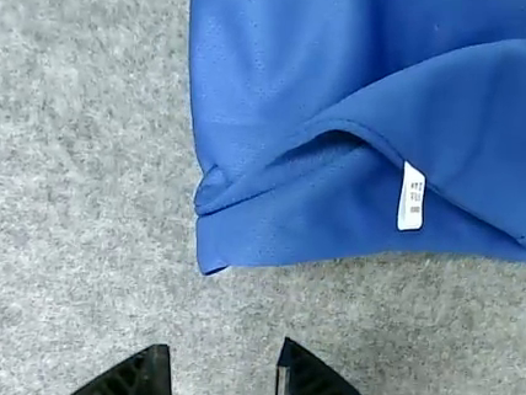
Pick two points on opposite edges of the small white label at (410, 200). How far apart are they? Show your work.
Actual size: about 2.2 cm
Edges: (409, 230), (413, 167)
Apparent size = sqrt((413 - 409)^2 + (230 - 167)^2) = 63 px
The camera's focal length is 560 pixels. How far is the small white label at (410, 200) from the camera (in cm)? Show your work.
Distance from the camera = focal length * actual size / apparent size = 560 * 2.2 / 63 = 19.6 cm
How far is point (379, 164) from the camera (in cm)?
18.3
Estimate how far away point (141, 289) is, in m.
0.217
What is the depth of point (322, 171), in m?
0.182
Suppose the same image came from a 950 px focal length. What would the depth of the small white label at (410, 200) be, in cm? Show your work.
Distance from the camera = focal length * actual size / apparent size = 950 * 2.2 / 63 = 33.2 cm
